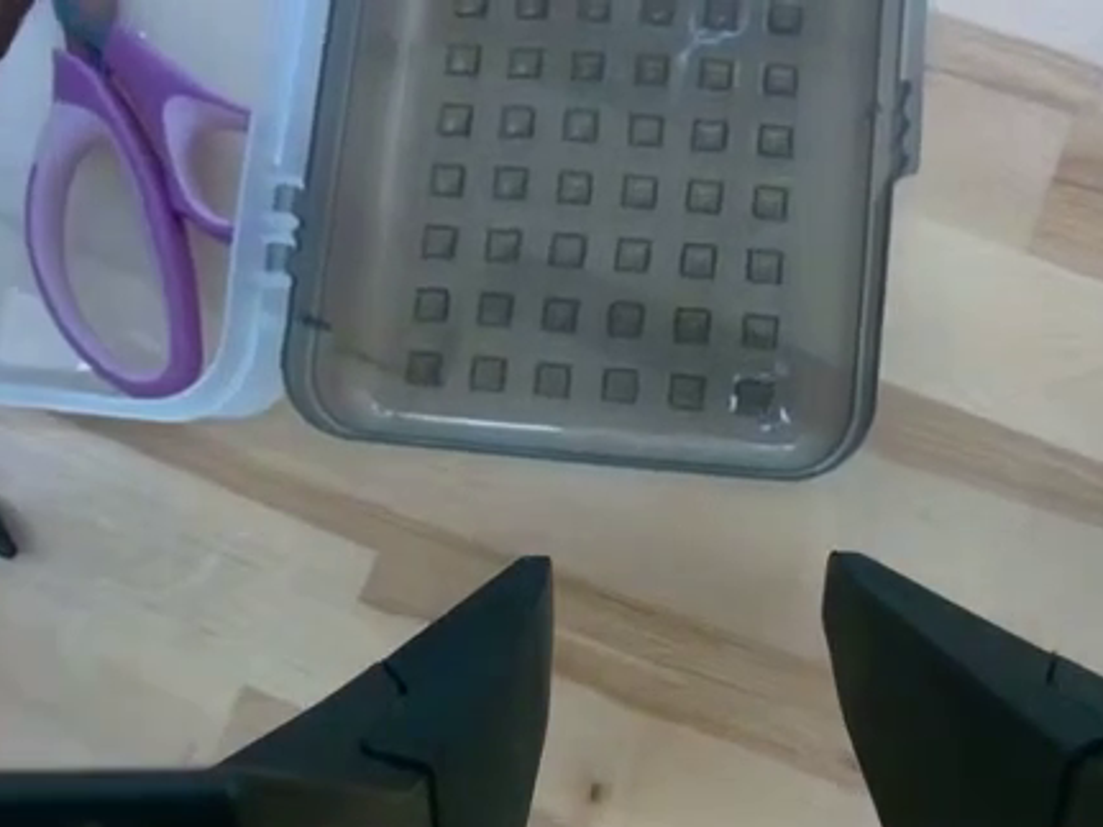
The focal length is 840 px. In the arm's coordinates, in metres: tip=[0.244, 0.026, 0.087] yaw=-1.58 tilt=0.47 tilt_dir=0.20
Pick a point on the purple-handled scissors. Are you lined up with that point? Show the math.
Purple-handled scissors: pixel (116, 211)
Going straight down, the gripper lands at: (713, 577)
Error right in the picture ~ -0.162 m
Error up in the picture ~ 0.099 m
Picture right, in the arm's axes = (cos(yaw), sin(yaw)) = (cos(-1.58), sin(-1.58)) = (-0.009, -1.000)
Picture up, in the arm's axes = (-sin(yaw), cos(yaw)) = (1.000, -0.009)
Move = error right * picture right + error up * picture up = -0.162 * (-0.009, -1.000) + 0.099 * (1.000, -0.009) = (0.100, 0.161) m
Target = tip + move = (0.244, 0.026) + (0.100, 0.161) = (0.344, 0.187) m
Length of the move = sqrt(0.100**2 + 0.161**2) = 0.190 m
Lined up (within 0.02 m)? 0.190 >= 0.02, so no
